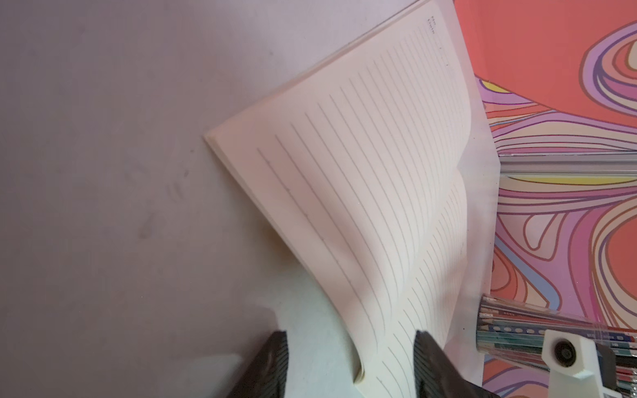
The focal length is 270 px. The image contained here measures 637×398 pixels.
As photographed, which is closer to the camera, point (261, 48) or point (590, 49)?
point (261, 48)

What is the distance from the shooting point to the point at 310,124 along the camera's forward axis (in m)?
0.10

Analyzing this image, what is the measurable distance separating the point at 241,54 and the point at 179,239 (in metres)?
0.05

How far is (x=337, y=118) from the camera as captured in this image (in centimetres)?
11.5

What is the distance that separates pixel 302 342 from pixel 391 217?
7.1 centimetres

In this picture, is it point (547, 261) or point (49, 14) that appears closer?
point (49, 14)

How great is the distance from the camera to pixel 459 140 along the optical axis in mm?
240

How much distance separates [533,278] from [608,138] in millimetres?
266

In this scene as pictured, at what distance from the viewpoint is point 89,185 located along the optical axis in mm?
61

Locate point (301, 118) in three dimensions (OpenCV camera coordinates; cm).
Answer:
(-0.6, -2.7, 10.1)

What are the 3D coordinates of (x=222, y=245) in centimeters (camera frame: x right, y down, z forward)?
(-2.7, 1.2, 8.3)

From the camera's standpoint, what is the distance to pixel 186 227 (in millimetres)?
75

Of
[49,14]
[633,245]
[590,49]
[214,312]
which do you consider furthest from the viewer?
[633,245]

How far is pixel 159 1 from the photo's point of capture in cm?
6.7

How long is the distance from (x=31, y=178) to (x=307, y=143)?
69 mm

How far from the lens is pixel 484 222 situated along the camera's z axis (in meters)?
0.40

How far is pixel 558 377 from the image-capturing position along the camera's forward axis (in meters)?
0.23

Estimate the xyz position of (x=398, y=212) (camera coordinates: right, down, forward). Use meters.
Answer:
(0.046, 0.007, 0.150)

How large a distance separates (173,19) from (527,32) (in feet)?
1.22

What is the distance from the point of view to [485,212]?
40.3 centimetres

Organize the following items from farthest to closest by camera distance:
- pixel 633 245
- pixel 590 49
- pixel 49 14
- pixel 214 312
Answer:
pixel 633 245 → pixel 590 49 → pixel 214 312 → pixel 49 14

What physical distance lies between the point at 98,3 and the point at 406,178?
0.14 meters
